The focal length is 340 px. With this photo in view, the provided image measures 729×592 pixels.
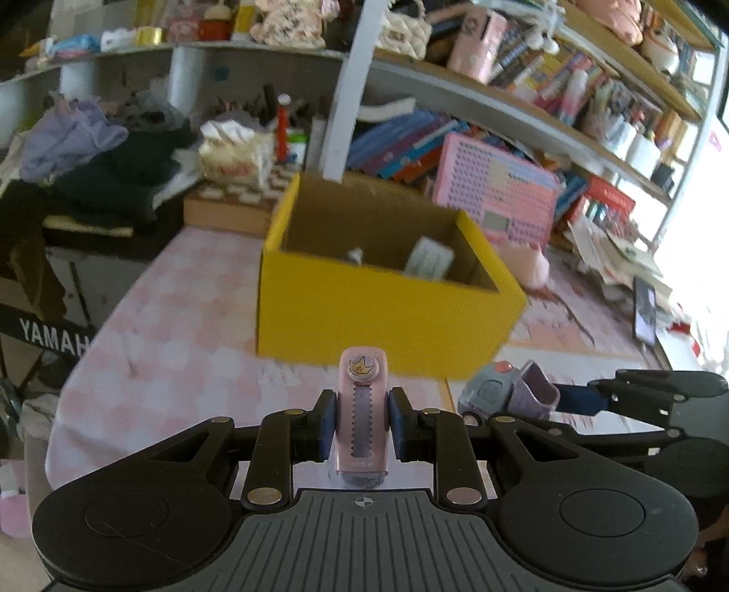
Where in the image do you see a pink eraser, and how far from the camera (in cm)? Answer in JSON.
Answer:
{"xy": [361, 417], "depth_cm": 13.3}

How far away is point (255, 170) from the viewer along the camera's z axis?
1.595ft

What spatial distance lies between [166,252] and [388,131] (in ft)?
1.733

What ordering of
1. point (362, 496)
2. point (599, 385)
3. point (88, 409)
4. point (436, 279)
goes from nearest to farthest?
point (362, 496) → point (599, 385) → point (88, 409) → point (436, 279)

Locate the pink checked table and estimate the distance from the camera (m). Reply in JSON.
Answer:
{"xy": [182, 345], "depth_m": 0.298}

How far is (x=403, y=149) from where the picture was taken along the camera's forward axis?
2.287 feet

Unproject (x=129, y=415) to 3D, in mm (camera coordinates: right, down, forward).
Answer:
(-198, 84, 226)

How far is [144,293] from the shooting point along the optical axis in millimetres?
337

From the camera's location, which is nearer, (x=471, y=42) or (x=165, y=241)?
(x=165, y=241)

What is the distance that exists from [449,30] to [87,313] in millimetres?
1355

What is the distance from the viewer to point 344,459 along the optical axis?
0.410ft

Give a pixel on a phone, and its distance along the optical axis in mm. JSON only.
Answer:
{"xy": [644, 316], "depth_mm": 561}

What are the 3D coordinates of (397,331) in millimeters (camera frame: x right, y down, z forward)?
(28, 15, 302)

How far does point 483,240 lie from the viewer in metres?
0.385

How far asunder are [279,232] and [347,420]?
211mm

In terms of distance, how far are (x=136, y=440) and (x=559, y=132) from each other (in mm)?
969

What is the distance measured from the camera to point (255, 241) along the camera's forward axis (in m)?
0.474

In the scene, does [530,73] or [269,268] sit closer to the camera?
[269,268]

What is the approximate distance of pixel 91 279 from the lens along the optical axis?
0.832 metres

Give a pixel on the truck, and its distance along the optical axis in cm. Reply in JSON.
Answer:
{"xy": [510, 394], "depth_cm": 17.7}

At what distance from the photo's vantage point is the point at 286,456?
0.244 ft

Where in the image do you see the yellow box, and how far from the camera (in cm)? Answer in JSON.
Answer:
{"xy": [382, 313], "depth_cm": 28.8}
